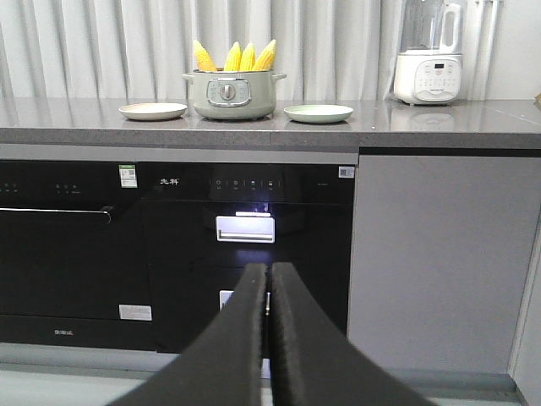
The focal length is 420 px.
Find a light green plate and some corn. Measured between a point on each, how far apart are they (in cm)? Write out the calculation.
Light green plate: pixel (310, 114), depth ~ 110.5 cm
Corn: pixel (264, 63), depth ~ 119.2 cm
Offset in the image plane ~ 20.3 cm
Depth offset = 119.2 - 110.5 = 8.7 cm
Total distance = sqrt(offset in the image plane**2 + depth offset**2) = sqrt(20.3**2 + 8.7**2) = 22.1 cm
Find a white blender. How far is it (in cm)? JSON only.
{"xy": [428, 59], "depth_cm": 136.6}
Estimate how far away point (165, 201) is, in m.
1.159
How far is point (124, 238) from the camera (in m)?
1.208
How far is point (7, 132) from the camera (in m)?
1.123
